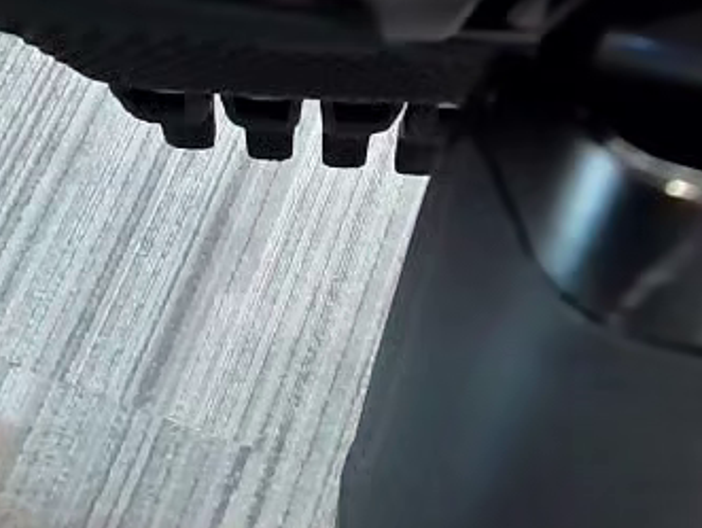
What's the camera's distance to pixel (624, 465)?
a) 0.074 m
b) 0.159 m
c) 0.108 m
d) 0.050 m
d
What's the camera's distance to pixel (181, 64)?
a) 0.065 m
b) 0.331 m
c) 0.192 m
d) 0.112 m
a
What's the camera's distance to pixel (293, 244)?
a) 0.288 m
b) 0.141 m
c) 0.587 m
c
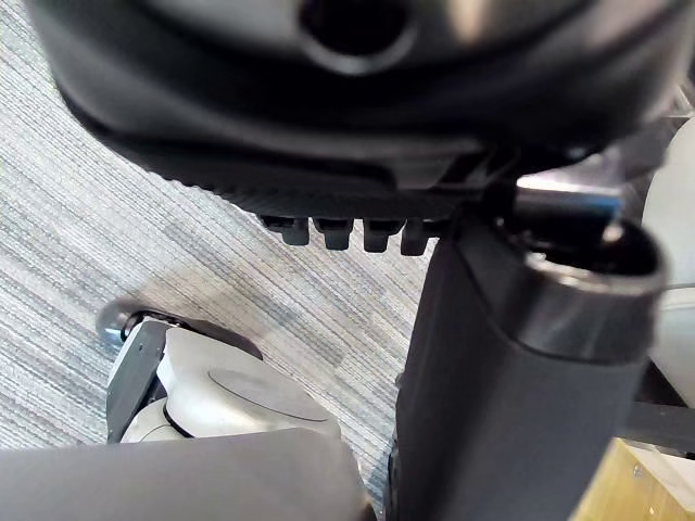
What's the camera's distance to pixel (200, 455)?
a) 0.272 m
b) 0.103 m
c) 0.167 m
b
What's the camera's distance to pixel (60, 487)?
a) 0.076 m
b) 0.124 m
a
What's the camera's distance to pixel (194, 466)?
a) 0.060 m
b) 0.023 m
c) 0.037 m
d) 0.097 m
d
